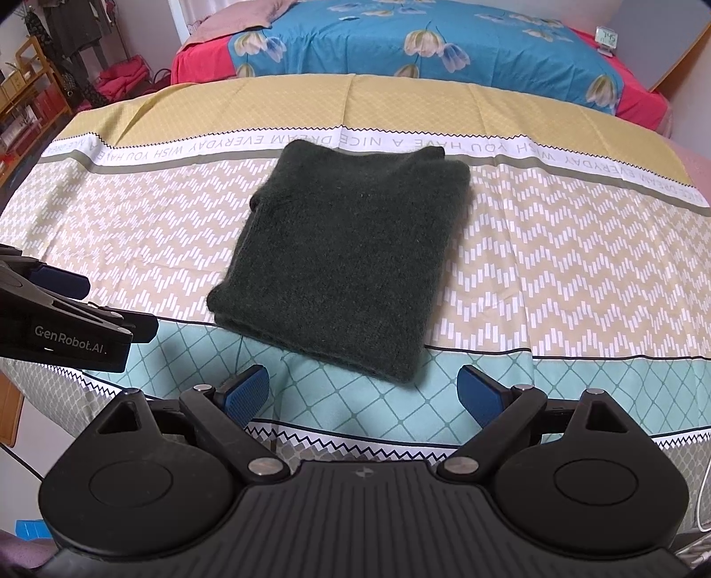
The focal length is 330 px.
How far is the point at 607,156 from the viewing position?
16.33 inches

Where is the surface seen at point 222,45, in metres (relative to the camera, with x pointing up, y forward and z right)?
(0.830, 0.826, -0.483)

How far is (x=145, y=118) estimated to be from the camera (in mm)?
531

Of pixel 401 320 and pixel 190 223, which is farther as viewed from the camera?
pixel 190 223

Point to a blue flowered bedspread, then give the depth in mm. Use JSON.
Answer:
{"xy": [422, 40], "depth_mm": 772}

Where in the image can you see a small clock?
[606,40]

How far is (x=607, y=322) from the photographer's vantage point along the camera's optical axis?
0.276m

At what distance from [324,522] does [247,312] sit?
0.221 metres

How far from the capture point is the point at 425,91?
1.668 ft

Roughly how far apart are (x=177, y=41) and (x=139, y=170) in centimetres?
175.8

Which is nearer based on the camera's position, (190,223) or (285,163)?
(285,163)

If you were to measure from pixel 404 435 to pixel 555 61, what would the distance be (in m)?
1.099

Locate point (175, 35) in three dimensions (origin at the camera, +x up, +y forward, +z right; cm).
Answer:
(155.1, 132.5, -115.8)

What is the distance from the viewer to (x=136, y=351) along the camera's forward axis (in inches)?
11.30

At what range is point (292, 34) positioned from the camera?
80.8cm

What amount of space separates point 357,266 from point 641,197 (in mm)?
465

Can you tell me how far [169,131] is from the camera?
507 mm

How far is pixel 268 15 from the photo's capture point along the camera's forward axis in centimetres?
86.5

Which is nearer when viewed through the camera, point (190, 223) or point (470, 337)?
point (470, 337)
